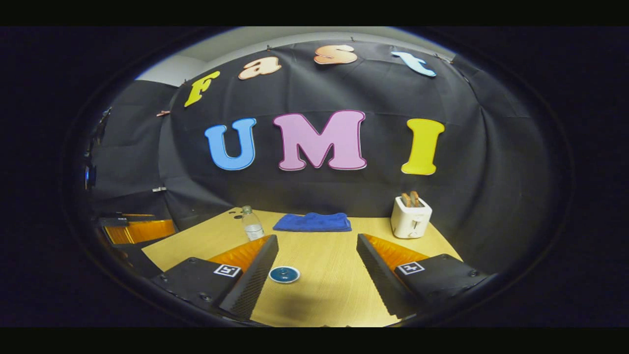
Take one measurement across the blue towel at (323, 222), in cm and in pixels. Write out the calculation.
Real size ≈ 32.9 cm
Opposite edges: (277, 222), (349, 222)
Apparent size = 349 − 277 = 72 px
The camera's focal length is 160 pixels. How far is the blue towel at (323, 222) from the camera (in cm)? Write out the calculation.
Depth = focal length × real size ÷ apparent size = 160 × 32.9 ÷ 72 = 73.1 cm
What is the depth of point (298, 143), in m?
0.648
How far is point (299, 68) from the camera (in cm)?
52.5
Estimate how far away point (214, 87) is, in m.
0.606
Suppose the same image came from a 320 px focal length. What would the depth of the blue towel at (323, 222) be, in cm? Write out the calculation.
Depth = focal length × real size ÷ apparent size = 320 × 32.9 ÷ 72 = 146.2 cm
